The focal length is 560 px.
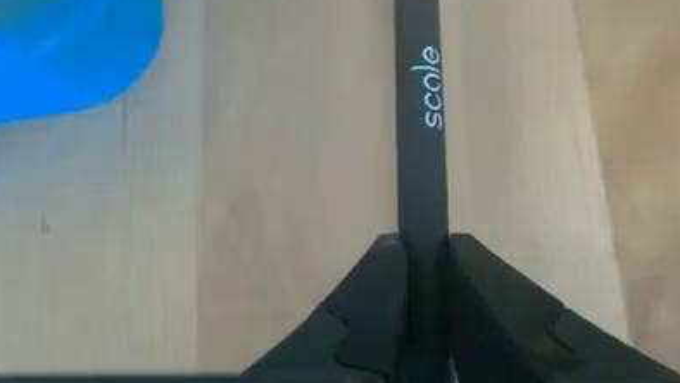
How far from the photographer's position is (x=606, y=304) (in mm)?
117

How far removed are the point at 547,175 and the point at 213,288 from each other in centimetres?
7.8

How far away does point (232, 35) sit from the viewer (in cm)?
13.6

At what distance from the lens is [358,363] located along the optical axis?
61mm

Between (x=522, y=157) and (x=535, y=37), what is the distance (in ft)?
0.104

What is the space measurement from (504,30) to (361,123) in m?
0.043

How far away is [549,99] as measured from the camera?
129 millimetres

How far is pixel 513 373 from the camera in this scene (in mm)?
66

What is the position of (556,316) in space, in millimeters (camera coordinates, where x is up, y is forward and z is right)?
(-16, 71, 28)

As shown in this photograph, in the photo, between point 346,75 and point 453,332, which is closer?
point 453,332

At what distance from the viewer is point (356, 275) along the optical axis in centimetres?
8.7

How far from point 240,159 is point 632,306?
0.091 m

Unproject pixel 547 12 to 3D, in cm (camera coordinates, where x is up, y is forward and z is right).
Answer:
(4.4, 13.4, 5.2)

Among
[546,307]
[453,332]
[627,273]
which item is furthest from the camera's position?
[627,273]

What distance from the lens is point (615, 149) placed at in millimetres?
125

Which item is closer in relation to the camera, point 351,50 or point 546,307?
point 546,307

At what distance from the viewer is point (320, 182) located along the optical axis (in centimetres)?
12.6

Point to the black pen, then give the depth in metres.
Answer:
(415, 125), 0.094 metres
